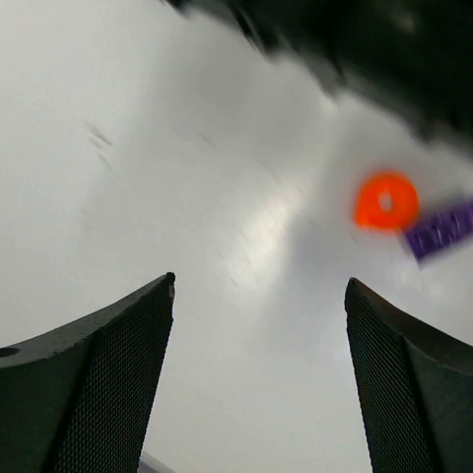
distance camera the orange disc at column 387, row 201
Answer in centimetres. Roughly is fine. Just the number. 31
Wider than 10 centimeters? I mean the orange disc at column 387, row 201. Nope.
Length of the straight line joining the orange disc at column 387, row 201 and the purple lego at column 439, row 231 in centimetres? Roughly is fine. Just the number. 5
